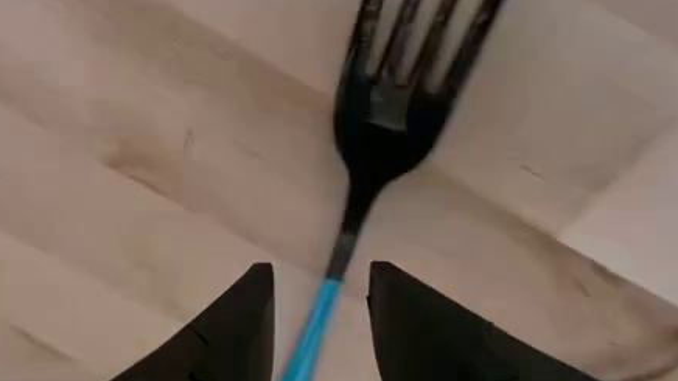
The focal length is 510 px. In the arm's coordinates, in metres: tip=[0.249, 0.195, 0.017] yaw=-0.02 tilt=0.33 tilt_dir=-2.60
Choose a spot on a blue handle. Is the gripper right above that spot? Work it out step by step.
Blue handle: at (313, 332)
Where the gripper would land: (347, 222)
Gap right in the image ≈ -0.007 m
Gap up in the image ≈ -0.040 m
Image right, in the arm's axes = (cos(yaw), sin(yaw)) = (cos(-0.02), sin(-0.02)) = (1.000, -0.020)
Image up, in the arm's axes = (-sin(yaw), cos(yaw)) = (0.020, 1.000)
Move = gap right * image right + gap up * image up = -0.007 * (1.000, -0.020) + (-0.040) * (0.020, 1.000) = (-0.008, -0.040) m
Goal = tip + move = (0.249, 0.195) + (-0.008, -0.040) = (0.241, 0.155) m
Length of the move = sqrt((-0.008)^2 + (-0.040)^2) = 0.041 m
Lined up (within 0.02 m)? 0.041 >= 0.02, so no
